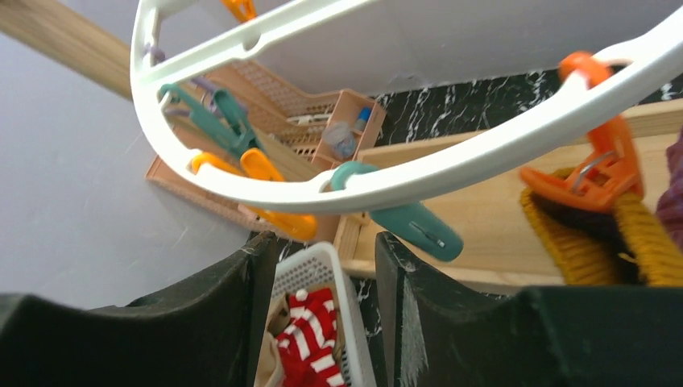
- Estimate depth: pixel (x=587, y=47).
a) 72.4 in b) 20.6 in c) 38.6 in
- b
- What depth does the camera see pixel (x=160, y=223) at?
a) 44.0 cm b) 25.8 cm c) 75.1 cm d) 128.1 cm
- c
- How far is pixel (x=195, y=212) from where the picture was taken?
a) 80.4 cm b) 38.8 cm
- a
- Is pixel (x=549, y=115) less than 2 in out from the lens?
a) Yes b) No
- b
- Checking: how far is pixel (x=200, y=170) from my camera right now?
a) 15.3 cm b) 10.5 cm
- a
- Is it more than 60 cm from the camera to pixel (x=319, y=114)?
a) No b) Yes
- b
